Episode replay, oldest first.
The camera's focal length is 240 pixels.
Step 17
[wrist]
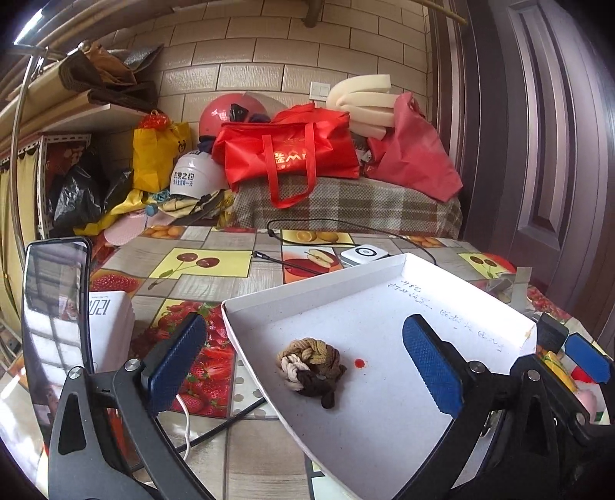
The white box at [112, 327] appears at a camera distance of 5.8 inches.
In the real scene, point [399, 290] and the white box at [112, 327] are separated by 14.0 inches, point to point.
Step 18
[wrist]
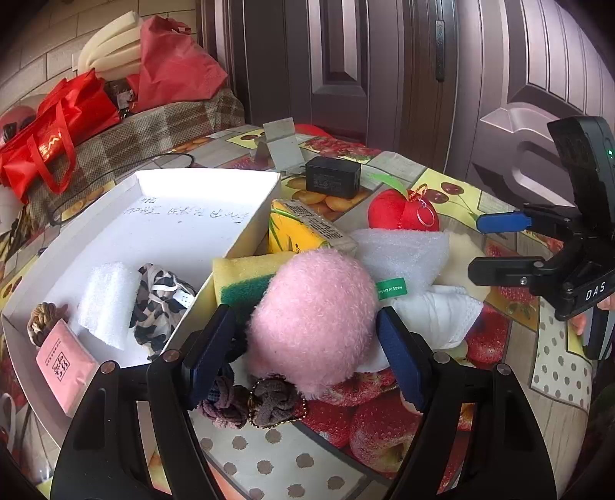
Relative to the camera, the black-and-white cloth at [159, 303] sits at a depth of 5.0 inches.
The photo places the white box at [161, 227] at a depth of 9.4 inches.
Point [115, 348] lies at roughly 5.1 inches from the camera.
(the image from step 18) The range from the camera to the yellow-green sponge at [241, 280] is 4.8 inches.
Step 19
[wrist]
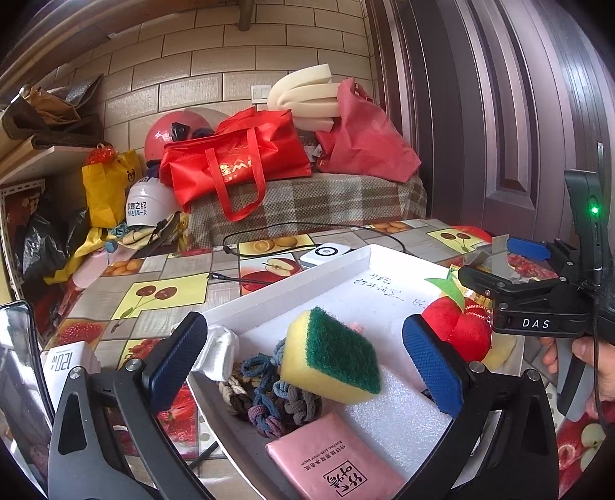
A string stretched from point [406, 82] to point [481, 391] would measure 37.2 inches.
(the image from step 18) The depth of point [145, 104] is 18.2 inches.
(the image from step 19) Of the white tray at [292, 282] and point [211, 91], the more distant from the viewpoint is point [211, 91].
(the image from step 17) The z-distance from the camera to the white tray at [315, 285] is 10.4 inches.
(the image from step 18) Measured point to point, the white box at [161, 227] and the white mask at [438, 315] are 10.9 inches apart.
